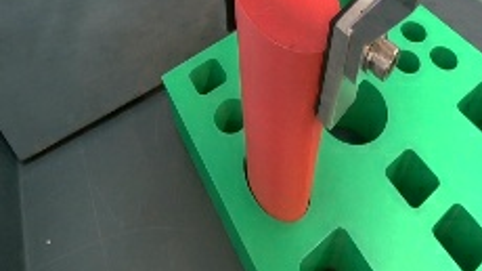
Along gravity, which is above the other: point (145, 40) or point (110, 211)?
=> Point (145, 40)
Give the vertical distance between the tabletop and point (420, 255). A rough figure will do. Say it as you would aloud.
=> Forty-nine millimetres
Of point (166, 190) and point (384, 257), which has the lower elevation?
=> Point (166, 190)
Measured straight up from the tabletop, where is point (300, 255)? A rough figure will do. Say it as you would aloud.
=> Forty-nine millimetres
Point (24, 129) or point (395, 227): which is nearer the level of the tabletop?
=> Point (24, 129)
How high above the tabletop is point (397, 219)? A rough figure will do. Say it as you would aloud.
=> Forty-nine millimetres
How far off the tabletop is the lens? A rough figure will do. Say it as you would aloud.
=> Two hundred thirty-nine millimetres
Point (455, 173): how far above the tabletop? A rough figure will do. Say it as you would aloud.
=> Forty-nine millimetres
